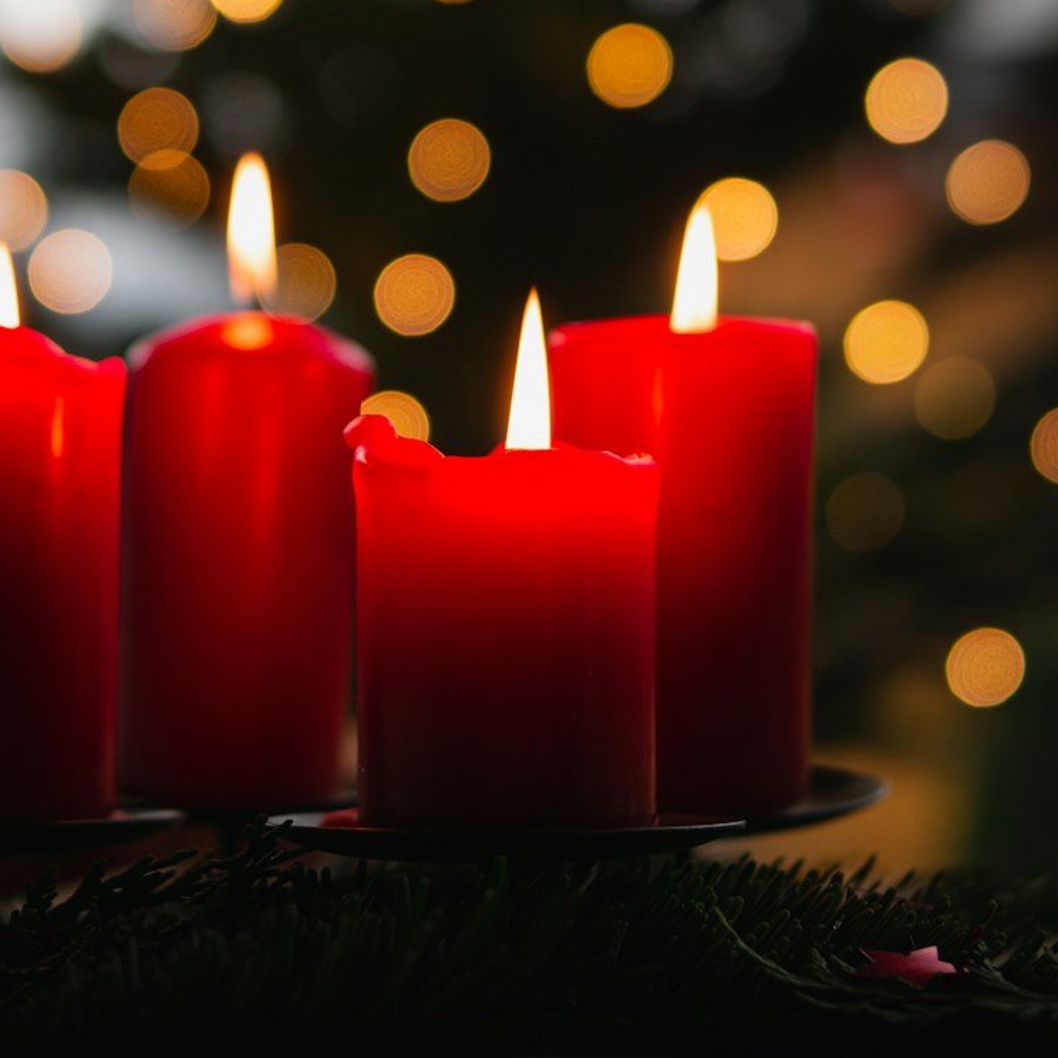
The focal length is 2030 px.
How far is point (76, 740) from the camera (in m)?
0.43
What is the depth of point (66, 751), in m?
0.43
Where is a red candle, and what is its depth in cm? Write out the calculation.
Location: (239, 551)
Edge pixels: (229, 809), (252, 155)
Apparent span = √((252 − 229)² + (809 − 155)²) = 654 px
True span ≈ 15.2 cm
Distance from the camera = focal length × true span ÷ apparent span = 2030 × 15.2 ÷ 654 = 47.2 cm
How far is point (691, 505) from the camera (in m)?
0.46
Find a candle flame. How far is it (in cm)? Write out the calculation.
Location: (531, 384)
Edge pixels: (531, 448), (535, 287)
Apparent span = √((535 − 531)² + (448 − 287)²) = 161 px
True span ≈ 3.3 cm
Distance from the camera = focal length × true span ÷ apparent span = 2030 × 3.3 ÷ 161 = 41.6 cm
